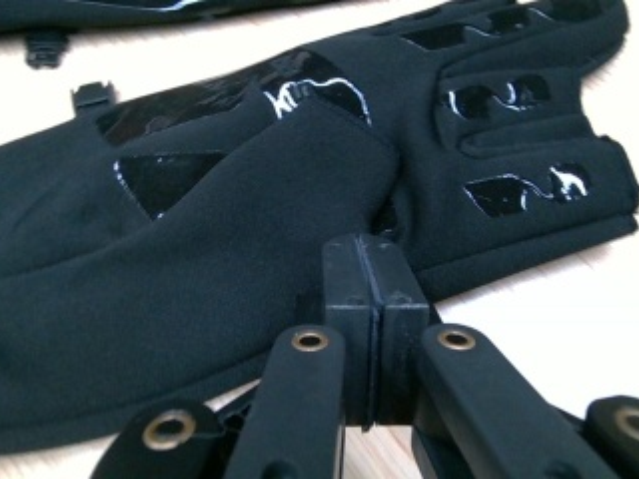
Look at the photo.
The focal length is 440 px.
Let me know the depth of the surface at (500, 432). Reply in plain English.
The depth at the surface at (500, 432) is 5.1cm.
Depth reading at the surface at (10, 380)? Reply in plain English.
The camera sees the surface at (10, 380) at a depth of 10.6cm.
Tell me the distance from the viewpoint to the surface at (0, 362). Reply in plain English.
The depth at the surface at (0, 362) is 10.8cm.
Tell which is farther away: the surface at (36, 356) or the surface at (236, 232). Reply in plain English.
Comparing how far the surface at (36, 356) and the surface at (236, 232) are from the camera, the farther is the surface at (236, 232).
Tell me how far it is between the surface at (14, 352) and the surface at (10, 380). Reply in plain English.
The estimated distance from the surface at (10, 380) to the surface at (14, 352) is 0.7cm.
